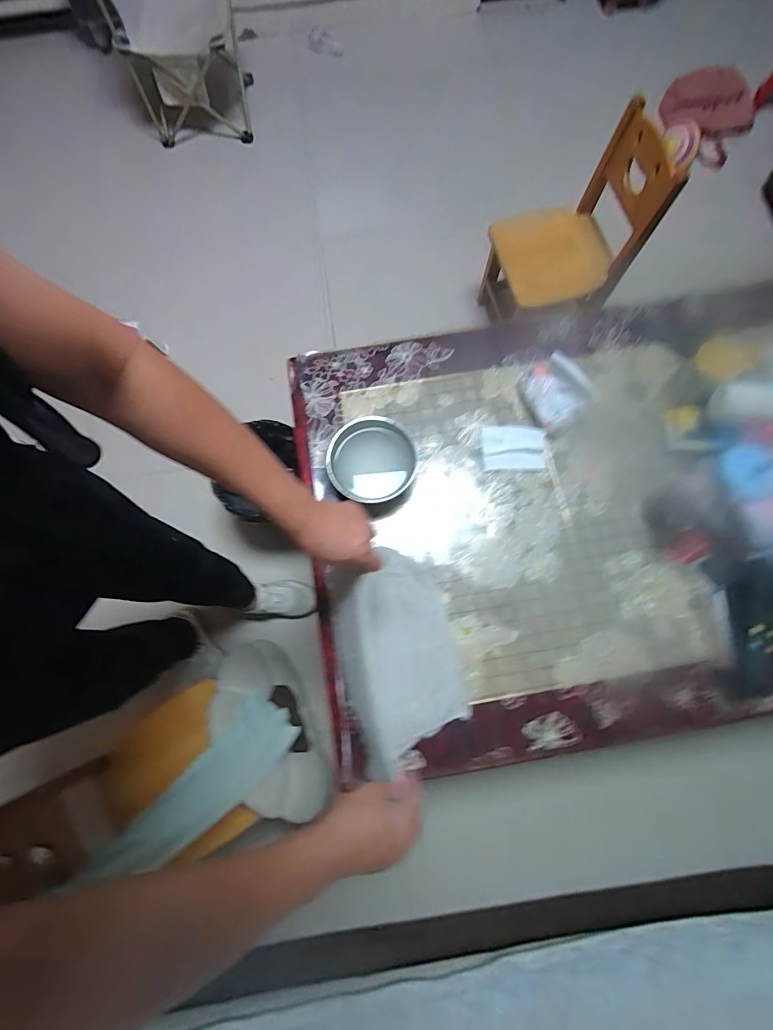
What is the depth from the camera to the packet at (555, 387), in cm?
78.7
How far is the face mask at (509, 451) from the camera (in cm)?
79.3
